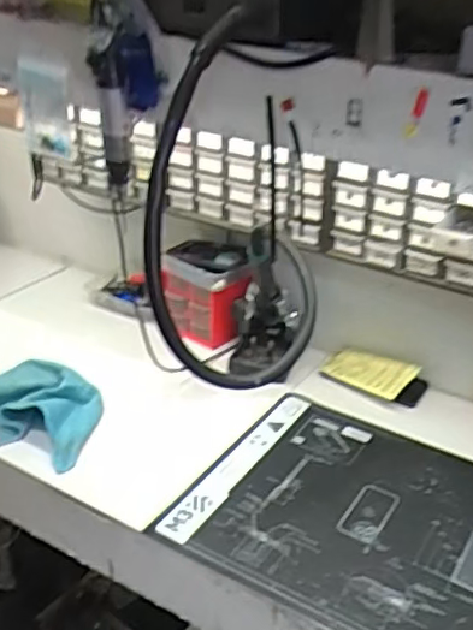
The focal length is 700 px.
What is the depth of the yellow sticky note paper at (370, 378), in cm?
109.2
